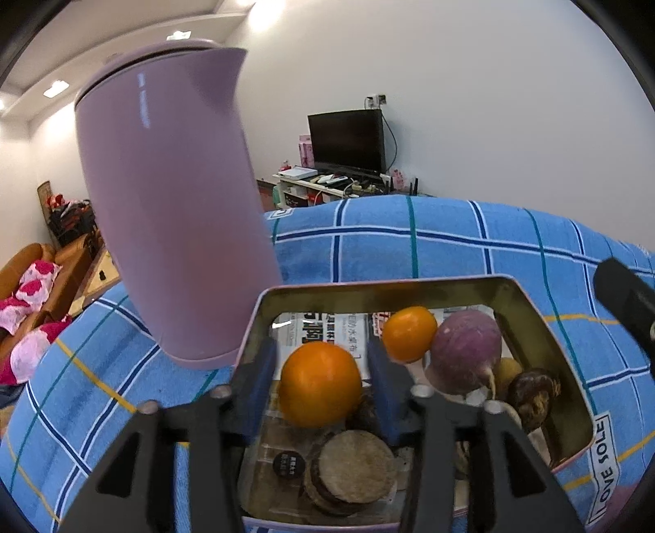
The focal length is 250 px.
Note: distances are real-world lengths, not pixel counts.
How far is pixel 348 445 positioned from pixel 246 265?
12.9 centimetres

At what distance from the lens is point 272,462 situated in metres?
0.12

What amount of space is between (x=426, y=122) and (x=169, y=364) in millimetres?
1608

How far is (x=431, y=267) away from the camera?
0.706 ft

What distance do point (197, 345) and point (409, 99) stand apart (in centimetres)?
165.9

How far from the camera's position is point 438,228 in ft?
0.76

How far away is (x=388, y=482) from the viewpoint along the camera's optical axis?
0.08 meters

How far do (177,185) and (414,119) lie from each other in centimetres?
159.6

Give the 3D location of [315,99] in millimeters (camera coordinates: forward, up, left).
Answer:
(1807, 1601, 45)

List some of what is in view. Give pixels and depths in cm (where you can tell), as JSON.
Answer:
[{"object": "metal tin", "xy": [542, 326]}, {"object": "tall lilac kettle", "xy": [172, 213], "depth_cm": 11.9}, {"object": "purple turnip", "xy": [467, 355], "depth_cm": 11.5}, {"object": "round brown slice", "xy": [352, 468], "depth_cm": 8.4}, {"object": "dark brown wrinkled fruit", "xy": [534, 394]}, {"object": "large orange", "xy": [319, 383], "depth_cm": 12.5}]

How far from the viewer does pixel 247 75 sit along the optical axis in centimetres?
246.2

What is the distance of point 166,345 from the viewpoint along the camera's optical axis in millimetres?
170

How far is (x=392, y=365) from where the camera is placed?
0.308 ft

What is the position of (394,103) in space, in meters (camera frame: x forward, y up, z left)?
(1.270, 1.138, -0.476)

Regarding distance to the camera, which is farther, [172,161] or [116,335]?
[116,335]

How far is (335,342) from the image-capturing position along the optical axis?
186 millimetres

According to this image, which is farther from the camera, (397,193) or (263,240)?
(397,193)
